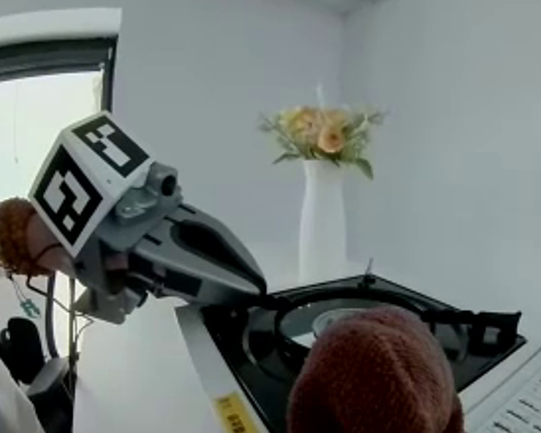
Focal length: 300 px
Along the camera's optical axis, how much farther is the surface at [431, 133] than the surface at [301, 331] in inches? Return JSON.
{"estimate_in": 33.1}
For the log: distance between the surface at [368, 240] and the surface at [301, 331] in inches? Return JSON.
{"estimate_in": 49.6}
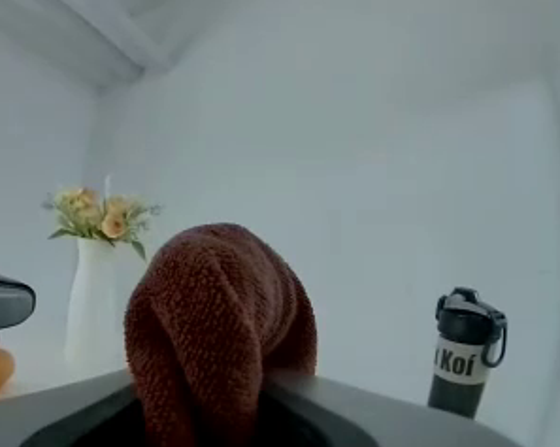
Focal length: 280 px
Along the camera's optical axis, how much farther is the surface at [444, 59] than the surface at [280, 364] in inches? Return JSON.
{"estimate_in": 35.5}
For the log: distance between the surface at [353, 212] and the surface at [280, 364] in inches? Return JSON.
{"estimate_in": 37.9}
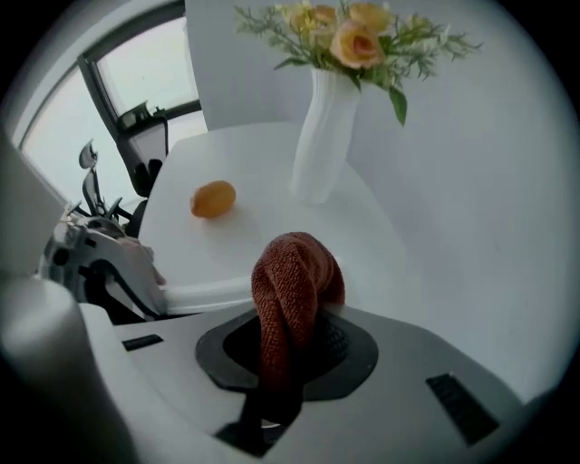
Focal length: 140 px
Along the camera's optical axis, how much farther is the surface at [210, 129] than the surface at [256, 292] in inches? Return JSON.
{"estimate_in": 26.7}
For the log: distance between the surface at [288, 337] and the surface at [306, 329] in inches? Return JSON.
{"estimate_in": 0.4}
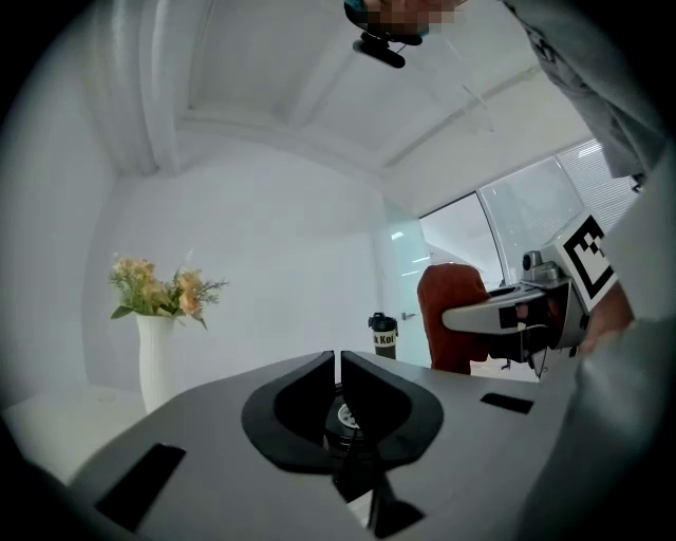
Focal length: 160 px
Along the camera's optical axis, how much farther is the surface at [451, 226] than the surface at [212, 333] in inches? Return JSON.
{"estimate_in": 55.7}
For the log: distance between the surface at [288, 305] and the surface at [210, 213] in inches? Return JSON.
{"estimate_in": 31.0}
